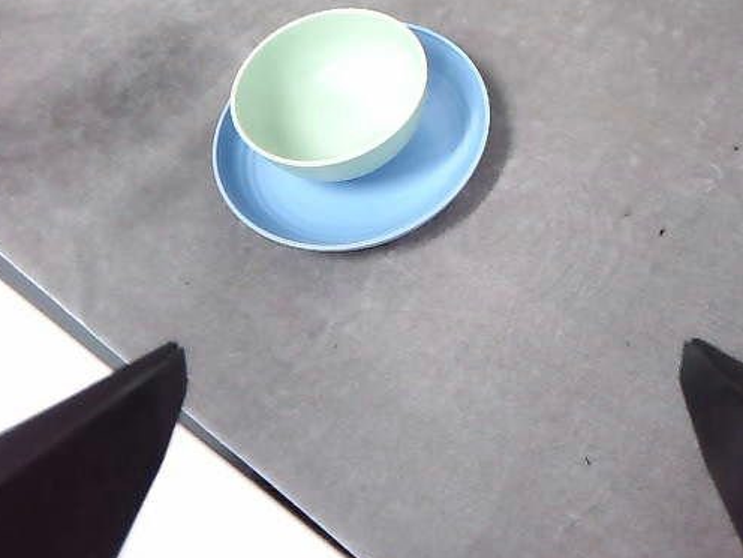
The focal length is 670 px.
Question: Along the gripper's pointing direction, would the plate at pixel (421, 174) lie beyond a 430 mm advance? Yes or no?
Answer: No

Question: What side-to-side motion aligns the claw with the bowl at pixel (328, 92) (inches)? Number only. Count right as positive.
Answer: -3.0

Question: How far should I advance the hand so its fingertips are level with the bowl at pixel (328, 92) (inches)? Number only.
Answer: 15.3

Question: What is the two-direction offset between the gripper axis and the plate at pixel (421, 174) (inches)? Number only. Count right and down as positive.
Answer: (-0.3, 3.1)

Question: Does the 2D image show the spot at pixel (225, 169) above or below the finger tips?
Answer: Above

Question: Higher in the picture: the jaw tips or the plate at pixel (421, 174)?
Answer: The plate at pixel (421, 174)

